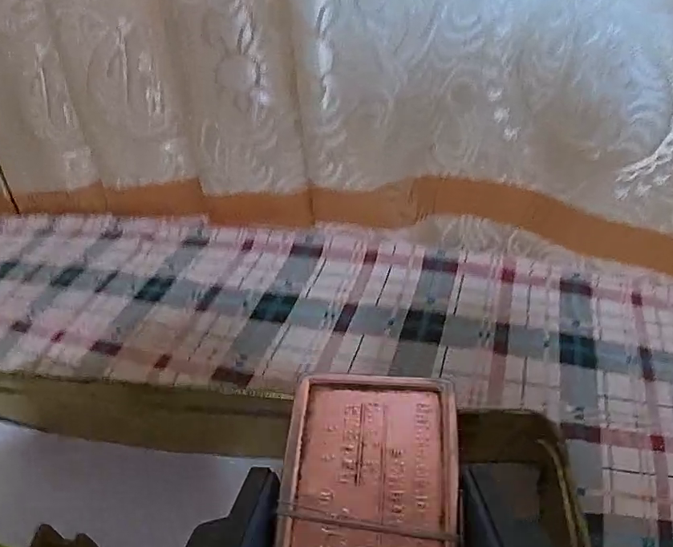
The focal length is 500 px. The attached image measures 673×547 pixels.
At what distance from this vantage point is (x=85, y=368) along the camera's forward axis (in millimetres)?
246

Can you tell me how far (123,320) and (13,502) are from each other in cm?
13.1

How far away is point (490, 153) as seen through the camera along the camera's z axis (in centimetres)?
29.7

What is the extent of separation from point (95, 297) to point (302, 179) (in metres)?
0.157

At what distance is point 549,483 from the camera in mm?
144

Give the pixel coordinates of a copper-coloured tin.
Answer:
[365, 523]

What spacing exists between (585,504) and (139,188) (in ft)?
1.190

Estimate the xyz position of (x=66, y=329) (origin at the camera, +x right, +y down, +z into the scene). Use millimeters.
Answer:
(-169, 29, 276)

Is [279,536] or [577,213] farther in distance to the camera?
[577,213]

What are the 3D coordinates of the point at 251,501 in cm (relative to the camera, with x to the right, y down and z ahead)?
(-1.8, 4.7, 9.4)

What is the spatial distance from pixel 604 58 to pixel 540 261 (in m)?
0.137

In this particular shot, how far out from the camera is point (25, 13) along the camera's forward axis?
27.9cm

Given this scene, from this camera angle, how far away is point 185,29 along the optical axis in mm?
266

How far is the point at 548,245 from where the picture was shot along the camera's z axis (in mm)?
304

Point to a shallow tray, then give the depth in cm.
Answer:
[135,413], 17.9 cm

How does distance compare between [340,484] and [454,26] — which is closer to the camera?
[340,484]

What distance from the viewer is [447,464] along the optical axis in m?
0.107

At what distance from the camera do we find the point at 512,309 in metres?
0.265

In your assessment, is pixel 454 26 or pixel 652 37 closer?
pixel 652 37
